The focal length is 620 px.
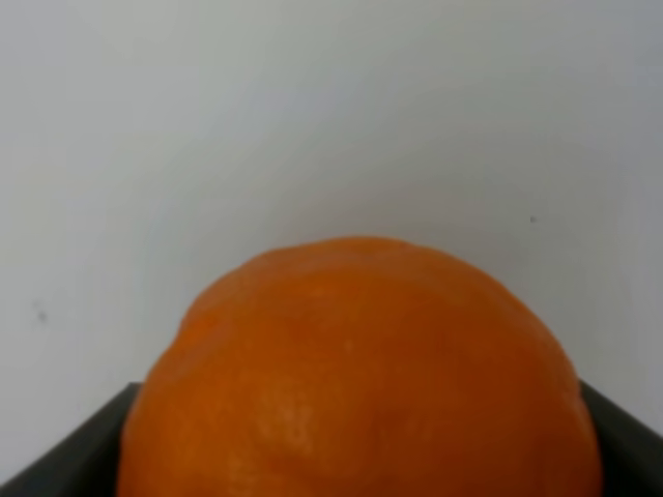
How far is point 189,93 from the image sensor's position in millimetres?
148

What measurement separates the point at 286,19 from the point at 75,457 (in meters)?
0.10

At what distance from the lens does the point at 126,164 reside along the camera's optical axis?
0.15 meters

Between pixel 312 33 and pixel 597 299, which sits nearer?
pixel 312 33

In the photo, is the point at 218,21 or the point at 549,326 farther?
the point at 549,326

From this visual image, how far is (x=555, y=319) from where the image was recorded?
17.0cm

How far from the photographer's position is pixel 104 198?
0.16 metres

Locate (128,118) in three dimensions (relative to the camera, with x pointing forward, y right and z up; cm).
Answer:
(15.0, -4.8, 3.2)

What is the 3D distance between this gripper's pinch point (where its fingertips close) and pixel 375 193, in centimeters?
6.0

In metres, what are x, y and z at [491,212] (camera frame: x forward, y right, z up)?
(0.160, 0.041, 0.010)

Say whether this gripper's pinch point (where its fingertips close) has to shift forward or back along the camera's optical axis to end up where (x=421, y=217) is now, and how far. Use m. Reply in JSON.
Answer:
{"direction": "forward", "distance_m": 0.040}

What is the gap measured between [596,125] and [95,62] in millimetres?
120

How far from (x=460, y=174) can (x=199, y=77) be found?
0.221 ft

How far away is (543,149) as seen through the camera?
15.5 centimetres

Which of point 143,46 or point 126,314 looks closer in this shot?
point 143,46

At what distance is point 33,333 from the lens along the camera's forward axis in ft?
0.55

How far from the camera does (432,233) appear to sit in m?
0.16

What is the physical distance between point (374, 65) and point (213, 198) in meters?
0.05

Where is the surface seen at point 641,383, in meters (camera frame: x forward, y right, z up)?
(0.177, 0.088, -0.037)

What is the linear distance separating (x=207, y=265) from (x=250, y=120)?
0.04 m

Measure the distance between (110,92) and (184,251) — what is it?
4.2 centimetres

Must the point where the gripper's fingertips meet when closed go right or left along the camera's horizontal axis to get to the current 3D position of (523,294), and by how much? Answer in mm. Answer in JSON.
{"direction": "right", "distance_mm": 47}

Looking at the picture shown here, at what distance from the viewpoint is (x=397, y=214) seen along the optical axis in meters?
0.16

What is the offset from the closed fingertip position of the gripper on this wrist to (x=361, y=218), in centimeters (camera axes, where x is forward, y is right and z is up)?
(4.0, 0.3, 3.9)

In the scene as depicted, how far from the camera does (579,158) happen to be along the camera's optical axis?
156mm
